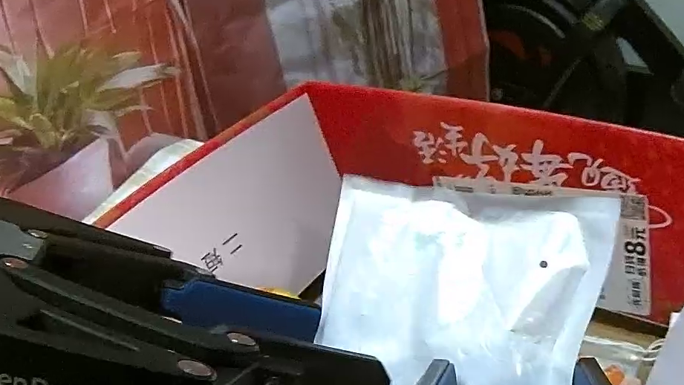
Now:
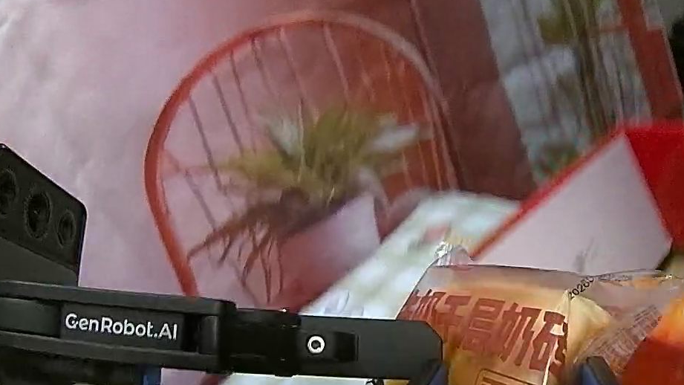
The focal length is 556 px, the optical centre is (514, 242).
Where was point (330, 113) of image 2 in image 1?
[65, 49]
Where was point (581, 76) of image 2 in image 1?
[363, 13]
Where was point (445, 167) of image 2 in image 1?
[191, 109]
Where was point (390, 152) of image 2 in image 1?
[127, 93]
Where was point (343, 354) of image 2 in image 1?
moved
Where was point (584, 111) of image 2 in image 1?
[362, 50]
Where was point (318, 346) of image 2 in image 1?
moved
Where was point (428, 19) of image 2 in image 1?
out of view
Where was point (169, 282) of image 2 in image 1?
out of view
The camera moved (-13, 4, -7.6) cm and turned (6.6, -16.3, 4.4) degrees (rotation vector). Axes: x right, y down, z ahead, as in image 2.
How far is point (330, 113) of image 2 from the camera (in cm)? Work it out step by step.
Match in image 1: (65, 49)
Lens distortion: too large to triangulate
Depth by eye ≈ 64.3 cm
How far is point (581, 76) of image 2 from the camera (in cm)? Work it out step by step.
Match in image 1: (363, 13)
Lens distortion: too large to triangulate
Depth by eye ≈ 88.9 cm
